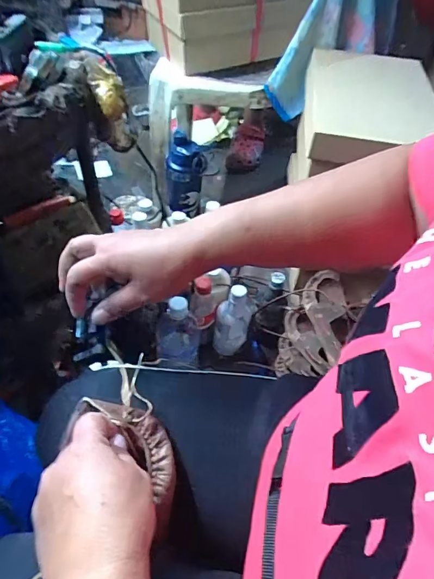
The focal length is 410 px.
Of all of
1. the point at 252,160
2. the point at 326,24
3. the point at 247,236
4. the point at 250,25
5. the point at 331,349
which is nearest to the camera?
the point at 247,236

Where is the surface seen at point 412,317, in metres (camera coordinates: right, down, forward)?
(0.088, 0.013, 0.187)

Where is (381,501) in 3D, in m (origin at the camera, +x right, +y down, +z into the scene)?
(0.065, 0.084, 0.164)

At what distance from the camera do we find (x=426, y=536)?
0.14 meters

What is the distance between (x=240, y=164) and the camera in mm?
1364

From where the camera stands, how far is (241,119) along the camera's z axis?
1548mm

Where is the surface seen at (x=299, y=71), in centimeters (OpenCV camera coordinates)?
(17.0, -45.1, 85.5)

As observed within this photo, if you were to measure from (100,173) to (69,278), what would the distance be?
982 mm

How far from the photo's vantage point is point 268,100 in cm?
90.7

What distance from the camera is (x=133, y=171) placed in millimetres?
1221

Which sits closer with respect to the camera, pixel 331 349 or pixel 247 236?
pixel 247 236

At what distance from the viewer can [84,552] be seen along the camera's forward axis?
0.23 metres

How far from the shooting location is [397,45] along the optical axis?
943 mm

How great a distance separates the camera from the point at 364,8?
2.669ft

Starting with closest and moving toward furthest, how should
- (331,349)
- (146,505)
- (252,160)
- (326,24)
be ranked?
(146,505), (331,349), (326,24), (252,160)

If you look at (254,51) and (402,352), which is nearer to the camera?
(402,352)

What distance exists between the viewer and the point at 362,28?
852 millimetres

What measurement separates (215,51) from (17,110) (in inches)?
26.24

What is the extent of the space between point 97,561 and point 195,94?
90.3 cm

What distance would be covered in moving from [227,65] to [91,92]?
610mm

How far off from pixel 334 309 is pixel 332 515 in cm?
60.7

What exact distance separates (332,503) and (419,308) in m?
0.10

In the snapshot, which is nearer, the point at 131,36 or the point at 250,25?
the point at 250,25
